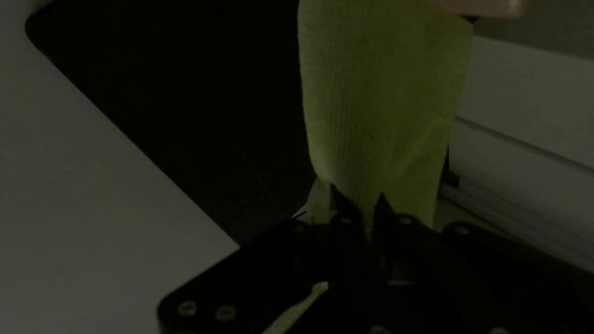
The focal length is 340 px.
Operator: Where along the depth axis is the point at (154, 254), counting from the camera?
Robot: 34.4 cm
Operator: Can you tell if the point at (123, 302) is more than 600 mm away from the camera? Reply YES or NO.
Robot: NO
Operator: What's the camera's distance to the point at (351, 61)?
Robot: 13.7 cm
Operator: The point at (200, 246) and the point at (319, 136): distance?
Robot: 27.5 cm
